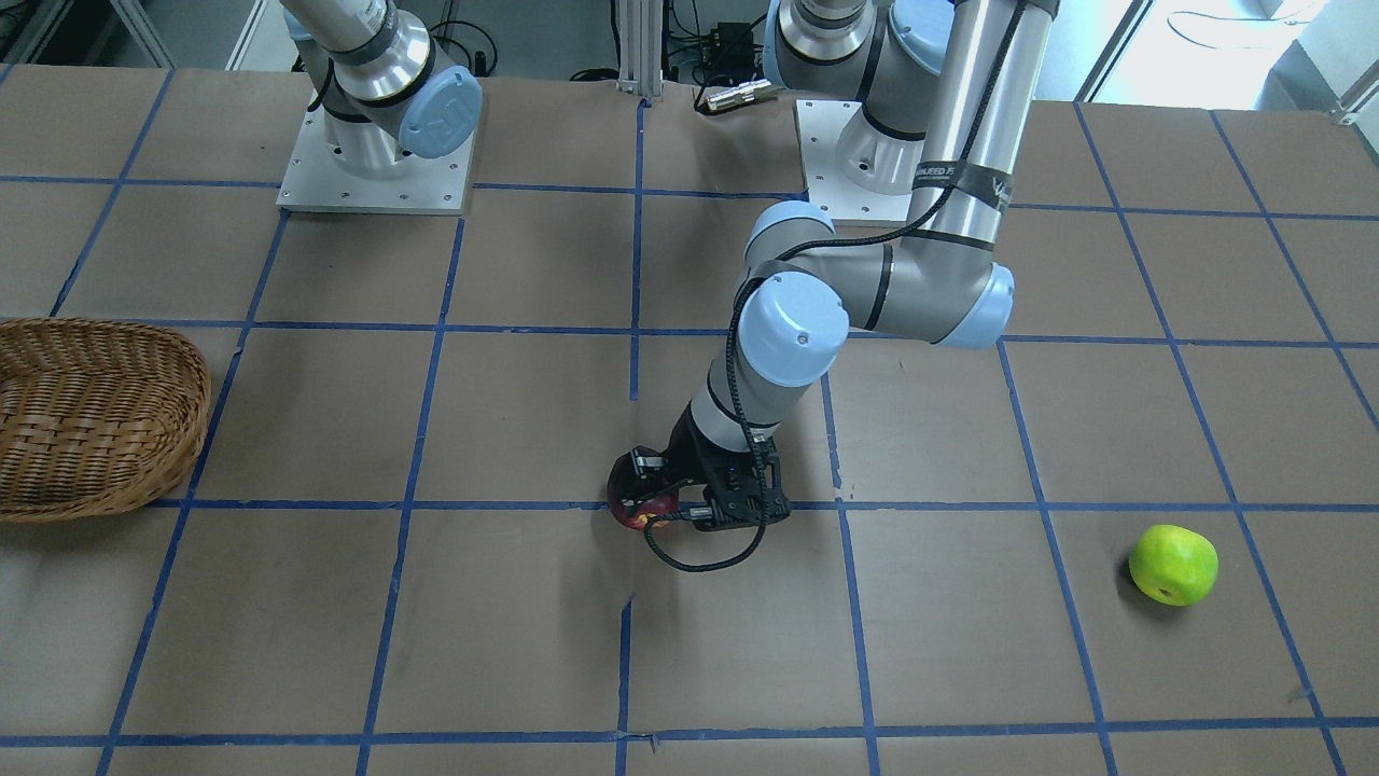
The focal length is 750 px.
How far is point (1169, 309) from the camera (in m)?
1.032
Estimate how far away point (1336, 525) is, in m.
0.878
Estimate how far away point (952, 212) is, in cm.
60.7
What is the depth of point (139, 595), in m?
0.777
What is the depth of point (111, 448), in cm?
83.6
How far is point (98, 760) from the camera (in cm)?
69.8
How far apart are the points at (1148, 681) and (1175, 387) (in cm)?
38.7
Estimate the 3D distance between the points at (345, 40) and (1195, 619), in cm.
108.8
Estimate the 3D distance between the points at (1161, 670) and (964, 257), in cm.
52.2
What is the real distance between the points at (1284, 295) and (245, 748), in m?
1.381
